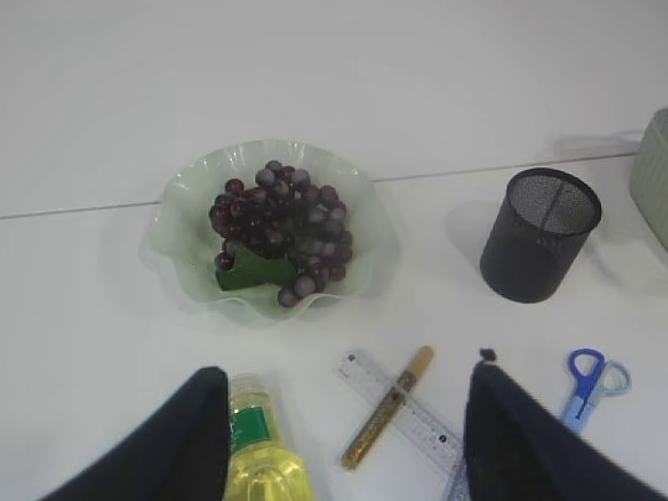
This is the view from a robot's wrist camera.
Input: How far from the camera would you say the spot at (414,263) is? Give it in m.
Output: 0.612 metres
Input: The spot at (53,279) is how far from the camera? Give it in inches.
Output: 22.7 inches
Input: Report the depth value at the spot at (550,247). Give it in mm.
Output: 523 millimetres
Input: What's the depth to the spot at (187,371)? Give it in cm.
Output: 52.6 centimetres
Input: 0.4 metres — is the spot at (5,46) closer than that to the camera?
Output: No
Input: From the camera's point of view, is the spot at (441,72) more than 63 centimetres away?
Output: Yes
